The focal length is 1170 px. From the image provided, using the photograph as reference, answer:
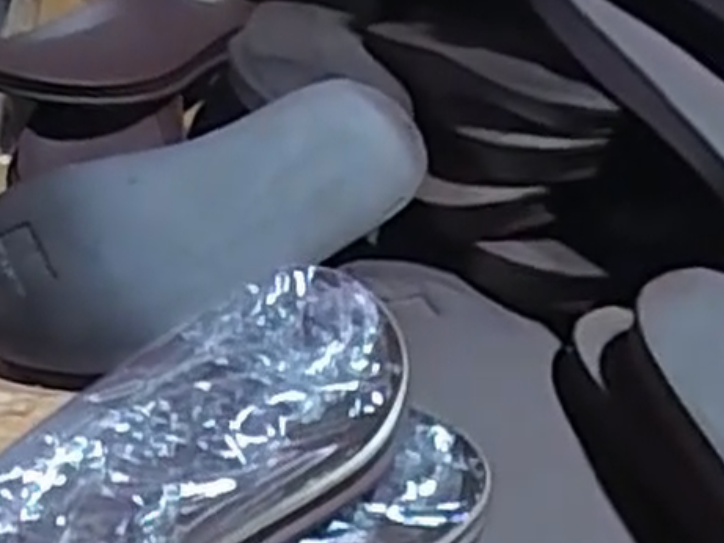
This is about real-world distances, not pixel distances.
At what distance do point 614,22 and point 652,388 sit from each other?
15.7 centimetres

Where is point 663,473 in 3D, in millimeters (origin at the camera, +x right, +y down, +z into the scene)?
(98, 67, 414)

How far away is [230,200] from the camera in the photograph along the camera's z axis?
0.474m

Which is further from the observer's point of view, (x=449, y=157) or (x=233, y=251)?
(x=449, y=157)

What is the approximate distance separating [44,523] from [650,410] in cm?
21.7

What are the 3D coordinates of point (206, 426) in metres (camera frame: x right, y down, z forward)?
(-0.049, 0.048, 0.367)

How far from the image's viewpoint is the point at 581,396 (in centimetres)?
44.8

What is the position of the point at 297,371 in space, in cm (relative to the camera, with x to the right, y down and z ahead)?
(-2.2, 3.4, 40.5)

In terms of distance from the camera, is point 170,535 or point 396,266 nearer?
point 170,535

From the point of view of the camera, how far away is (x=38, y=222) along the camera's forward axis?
44.8 centimetres

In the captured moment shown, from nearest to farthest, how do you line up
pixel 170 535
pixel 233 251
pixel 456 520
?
pixel 170 535, pixel 456 520, pixel 233 251

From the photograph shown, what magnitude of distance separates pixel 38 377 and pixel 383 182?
168mm

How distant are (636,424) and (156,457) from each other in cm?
17.4

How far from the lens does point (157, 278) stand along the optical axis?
45.2cm

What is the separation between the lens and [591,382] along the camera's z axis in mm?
450

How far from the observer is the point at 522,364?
46.5 centimetres

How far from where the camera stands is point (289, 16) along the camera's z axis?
67.4cm

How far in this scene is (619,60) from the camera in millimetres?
490

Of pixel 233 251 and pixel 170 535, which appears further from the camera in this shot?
pixel 233 251

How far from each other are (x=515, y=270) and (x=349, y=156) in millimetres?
84

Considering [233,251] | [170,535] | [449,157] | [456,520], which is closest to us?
[170,535]

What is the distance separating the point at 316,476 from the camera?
14.00 inches

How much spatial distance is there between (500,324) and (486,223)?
43 mm
